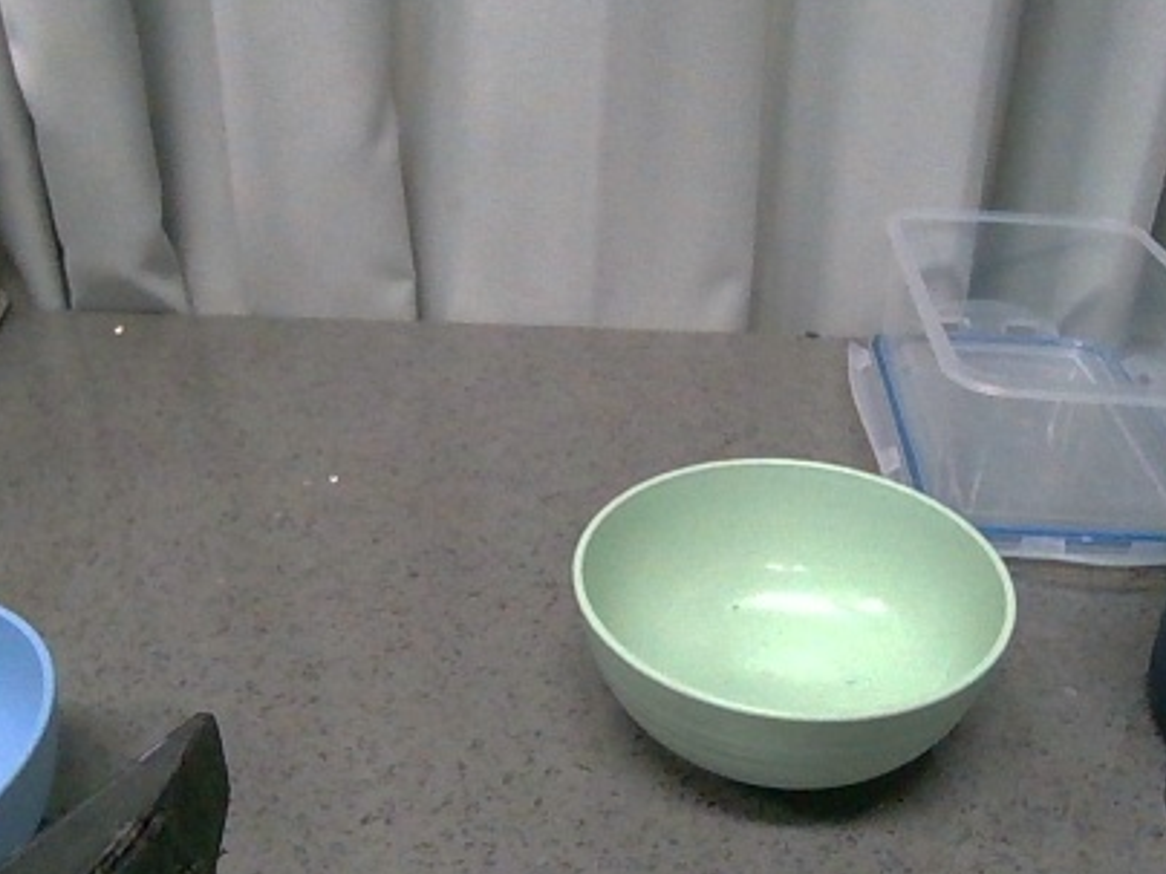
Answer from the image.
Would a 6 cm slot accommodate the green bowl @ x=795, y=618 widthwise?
no

